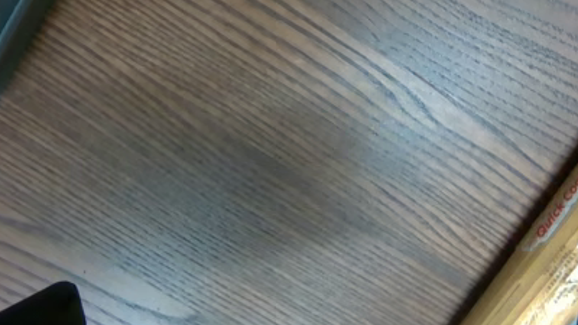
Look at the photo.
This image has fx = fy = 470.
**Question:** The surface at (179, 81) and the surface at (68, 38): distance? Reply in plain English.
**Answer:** About 2.2 inches apart.

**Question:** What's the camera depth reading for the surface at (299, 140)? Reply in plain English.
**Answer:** The camera is 9.2 inches from the surface at (299, 140).

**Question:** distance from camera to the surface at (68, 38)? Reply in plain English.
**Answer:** I'd estimate 8.9 inches.

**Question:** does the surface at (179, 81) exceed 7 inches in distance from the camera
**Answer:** yep

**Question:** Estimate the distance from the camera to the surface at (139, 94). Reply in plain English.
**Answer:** 9.1 inches or so.

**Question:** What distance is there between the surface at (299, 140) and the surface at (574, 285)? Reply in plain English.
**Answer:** Estimated: 5.8 inches.

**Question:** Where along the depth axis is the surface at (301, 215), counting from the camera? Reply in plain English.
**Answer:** About 9.4 inches.

